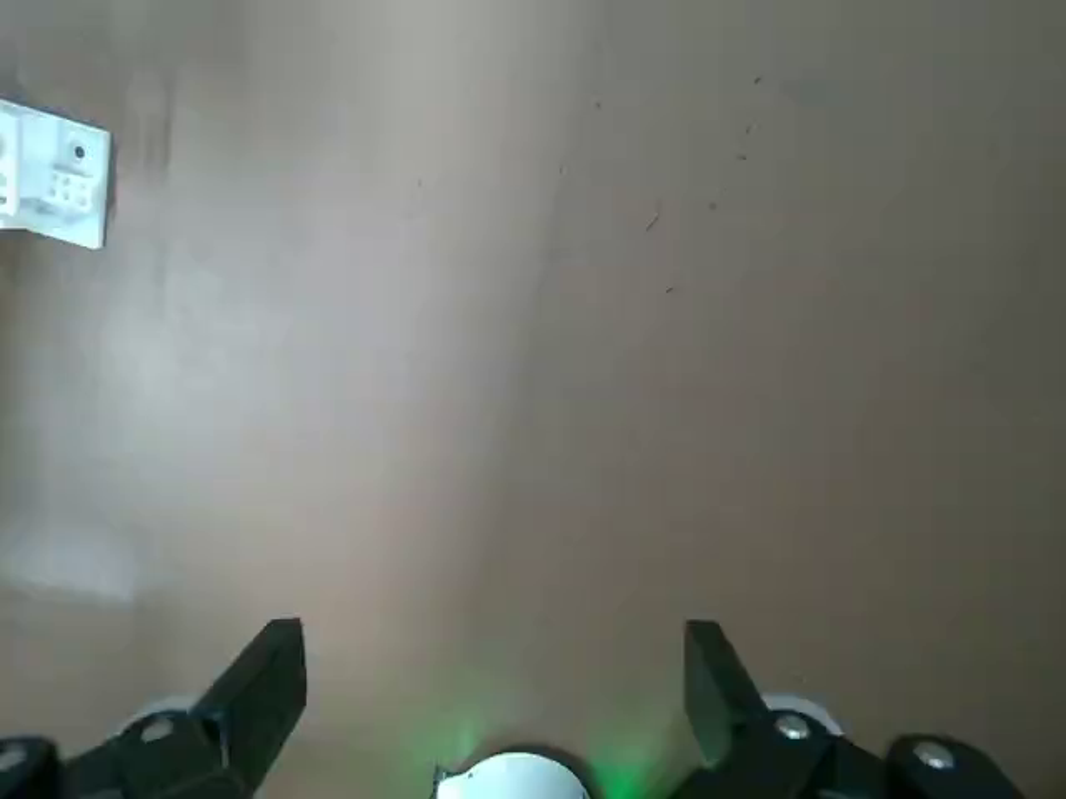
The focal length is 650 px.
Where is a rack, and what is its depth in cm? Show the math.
Pixel: (52, 190)
Edges: (47, 236), (58, 115)
Span in the image = sqrt((58 - 47)^2 + (236 - 115)^2) = 121 px
Real span: about 10.0 cm
Distance from the camera = focal length * real span / span in the image = 650 * 10.0 / 121 = 53.7 cm
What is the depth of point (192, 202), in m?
0.542
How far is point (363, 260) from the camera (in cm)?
54.8
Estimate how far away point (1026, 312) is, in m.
0.528
